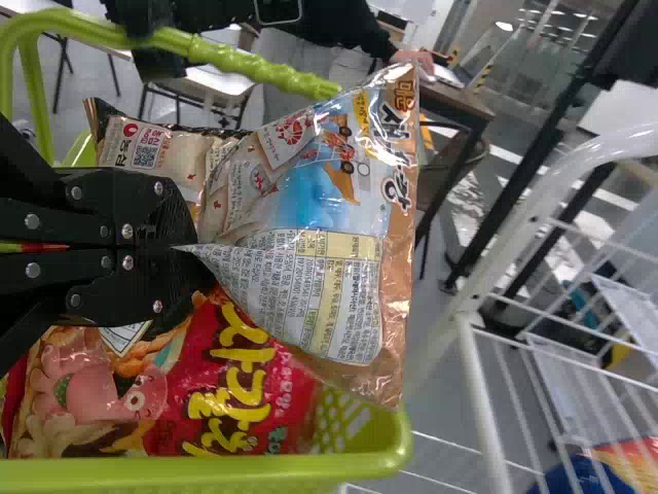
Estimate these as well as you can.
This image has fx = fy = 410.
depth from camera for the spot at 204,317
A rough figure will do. roughly 25 centimetres
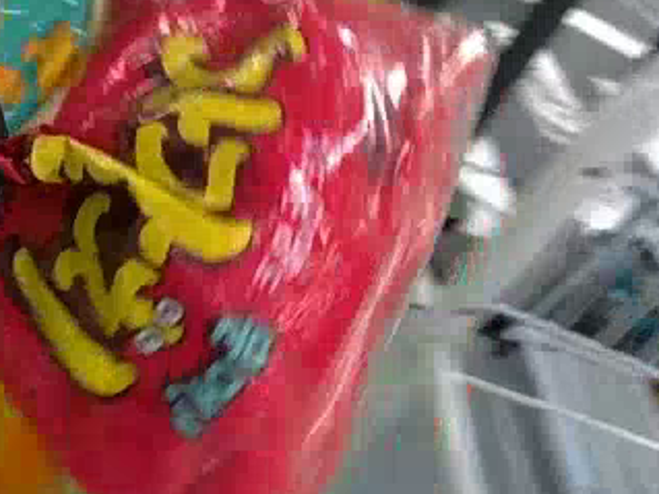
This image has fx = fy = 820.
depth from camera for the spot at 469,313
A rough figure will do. roughly 33 centimetres
